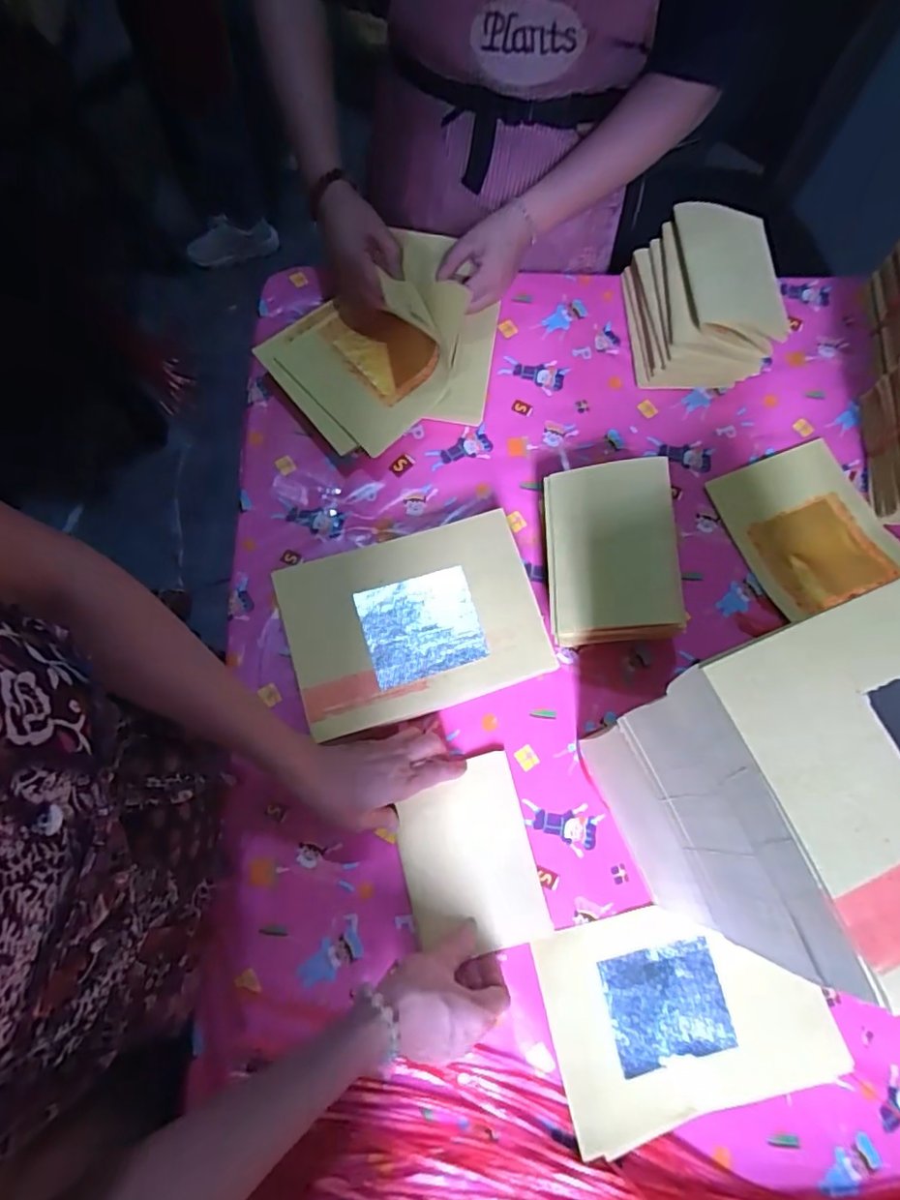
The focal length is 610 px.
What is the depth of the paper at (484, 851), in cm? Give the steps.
Opposite edges: (469, 758), (521, 945)
Physical size ~ 17.7 cm
Size in pixels = sqrt((521 - 469)**2 + (945 - 758)**2) = 194 px
Depth = focal length * physical size / size in pixels = 610 * 17.7 / 194 = 55.7 cm
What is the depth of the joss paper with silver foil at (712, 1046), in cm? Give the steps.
Opposite edges: (562, 1083), (822, 991)
Physical size ~ 24.5 cm
Size in pixels = sqrt((822 - 562)**2 + (1083 - 991)**2) = 276 px
Depth = focal length * physical size / size in pixels = 610 * 24.5 / 276 = 54.1 cm
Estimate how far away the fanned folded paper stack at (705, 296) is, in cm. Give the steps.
Opposite edges: (705, 202), (705, 389)
Physical size ~ 21.3 cm
Size in pixels = 389 - 202 = 187 px
Depth = focal length * physical size / size in pixels = 610 * 21.3 / 187 = 69.5 cm
